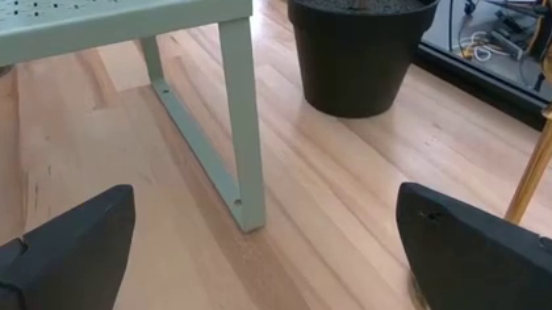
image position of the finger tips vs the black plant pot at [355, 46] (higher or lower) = Lower.
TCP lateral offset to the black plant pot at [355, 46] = 8 centimeters right.
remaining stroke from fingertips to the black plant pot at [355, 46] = 22 centimeters.
